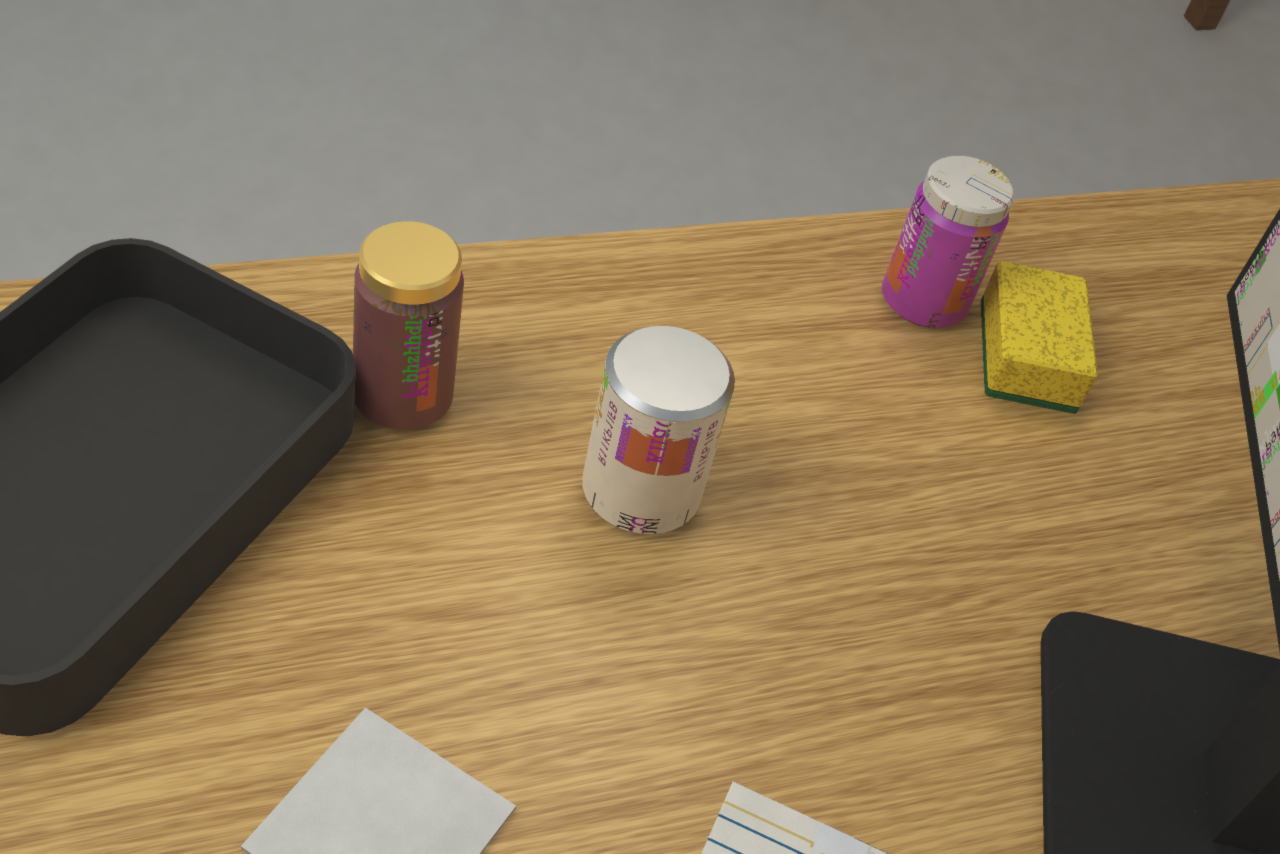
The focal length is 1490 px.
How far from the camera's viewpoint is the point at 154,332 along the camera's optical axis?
0.939 metres

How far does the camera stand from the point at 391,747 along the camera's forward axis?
77.3 cm

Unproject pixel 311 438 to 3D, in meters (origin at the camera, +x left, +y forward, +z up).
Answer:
(0.188, 0.857, -0.007)

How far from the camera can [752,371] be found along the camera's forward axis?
100.4 centimetres

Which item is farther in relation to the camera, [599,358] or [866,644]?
[599,358]

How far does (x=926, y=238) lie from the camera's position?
1.006 m

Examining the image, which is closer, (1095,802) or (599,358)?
(1095,802)

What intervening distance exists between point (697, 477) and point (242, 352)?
0.302m

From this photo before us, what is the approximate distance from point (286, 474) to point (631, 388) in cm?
20.4

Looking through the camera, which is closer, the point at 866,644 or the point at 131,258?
the point at 866,644

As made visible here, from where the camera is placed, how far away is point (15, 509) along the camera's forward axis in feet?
2.738

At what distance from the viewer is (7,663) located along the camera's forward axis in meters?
0.771

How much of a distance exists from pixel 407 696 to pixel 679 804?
15.5 cm

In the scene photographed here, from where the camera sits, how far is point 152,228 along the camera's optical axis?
1.930 metres

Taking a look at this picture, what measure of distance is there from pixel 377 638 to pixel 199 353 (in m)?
0.237

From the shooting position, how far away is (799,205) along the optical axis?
7.127 ft

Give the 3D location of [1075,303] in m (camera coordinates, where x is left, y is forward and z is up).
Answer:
(-0.304, 1.043, 0.086)
